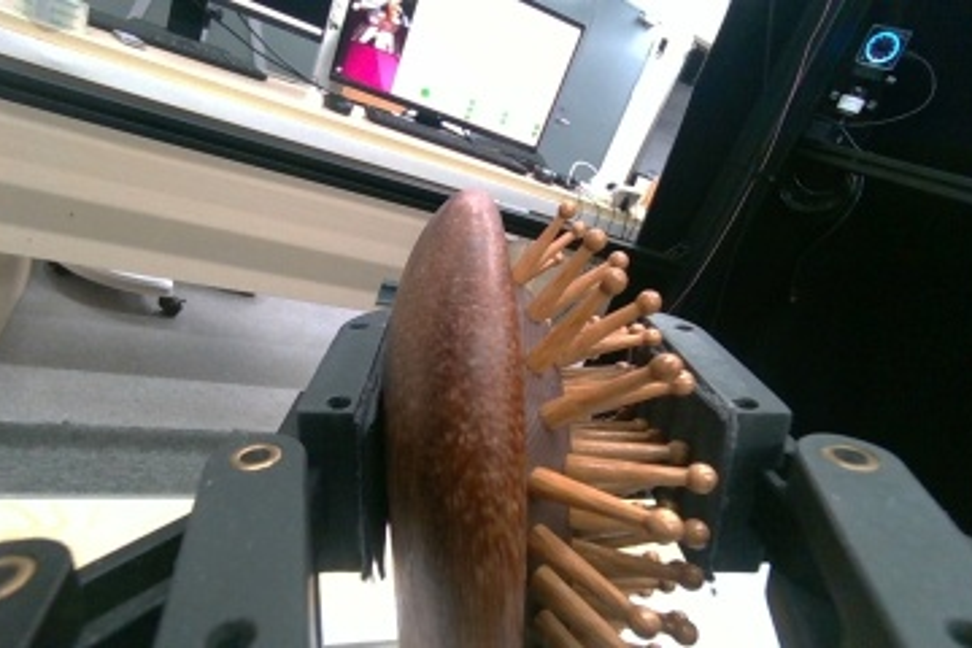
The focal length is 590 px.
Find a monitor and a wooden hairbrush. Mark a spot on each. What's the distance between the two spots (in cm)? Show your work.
Monitor: pixel (465, 60), depth ~ 152.6 cm
Wooden hairbrush: pixel (517, 468), depth ~ 7.0 cm
Offset in the image plane ~ 70.5 cm
Depth offset = 152.6 - 7.0 = 145.6 cm
Distance = sqrt(offset in the image plane**2 + depth offset**2) = sqrt(70.5**2 + 145.6**2) = 161.8 cm
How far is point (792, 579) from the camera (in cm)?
7.3
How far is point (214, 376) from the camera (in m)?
1.503
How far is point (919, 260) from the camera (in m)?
1.097
